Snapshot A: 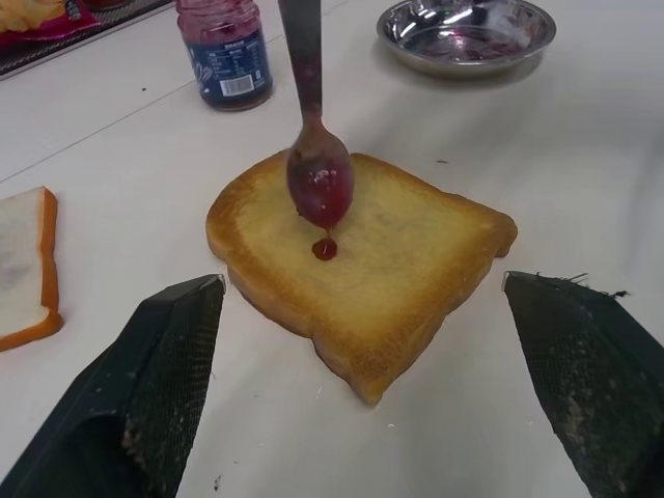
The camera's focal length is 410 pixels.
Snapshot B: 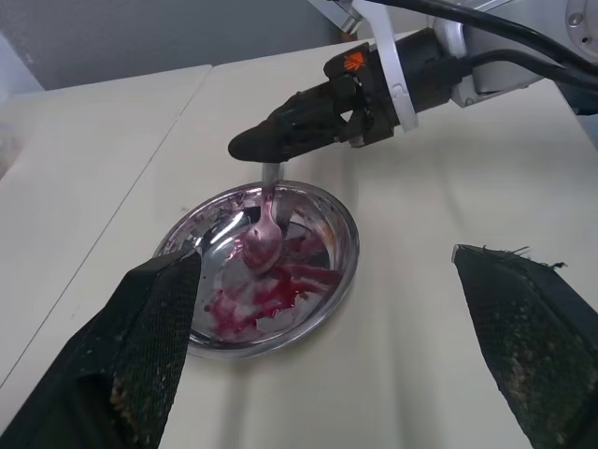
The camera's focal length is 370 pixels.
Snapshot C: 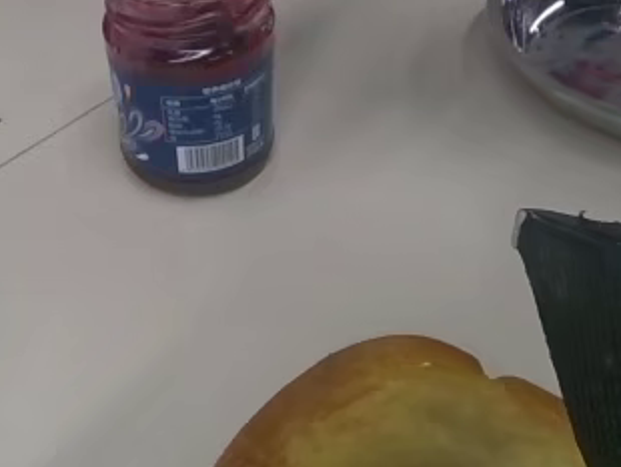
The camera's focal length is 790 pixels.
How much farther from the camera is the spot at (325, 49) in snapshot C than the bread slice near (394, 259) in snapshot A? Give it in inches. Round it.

7 inches

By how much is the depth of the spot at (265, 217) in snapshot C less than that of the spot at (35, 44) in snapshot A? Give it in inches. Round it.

5 inches

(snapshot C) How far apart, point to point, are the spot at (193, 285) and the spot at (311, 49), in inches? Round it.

around 6 inches

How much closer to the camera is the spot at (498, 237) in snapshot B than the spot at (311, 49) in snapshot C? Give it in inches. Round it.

5 inches

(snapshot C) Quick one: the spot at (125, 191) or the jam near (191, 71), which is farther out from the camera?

the spot at (125, 191)

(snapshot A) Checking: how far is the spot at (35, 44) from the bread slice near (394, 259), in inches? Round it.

around 18 inches

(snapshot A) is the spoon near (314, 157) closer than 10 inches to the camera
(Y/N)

Y

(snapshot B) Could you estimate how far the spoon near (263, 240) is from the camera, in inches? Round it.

around 10 inches

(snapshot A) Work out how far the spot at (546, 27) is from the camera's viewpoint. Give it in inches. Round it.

around 12 inches

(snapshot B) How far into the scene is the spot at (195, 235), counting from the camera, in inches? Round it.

around 10 inches

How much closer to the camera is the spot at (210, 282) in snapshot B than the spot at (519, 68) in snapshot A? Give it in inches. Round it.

3 inches

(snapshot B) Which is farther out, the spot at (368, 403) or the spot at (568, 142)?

the spot at (568, 142)

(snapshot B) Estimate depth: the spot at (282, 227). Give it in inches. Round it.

around 10 inches

